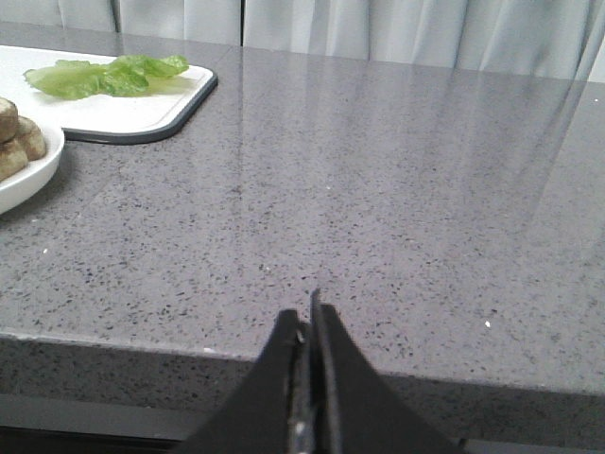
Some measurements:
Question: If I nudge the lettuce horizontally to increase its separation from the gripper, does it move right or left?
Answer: left

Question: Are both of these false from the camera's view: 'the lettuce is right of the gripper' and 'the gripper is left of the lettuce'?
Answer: yes

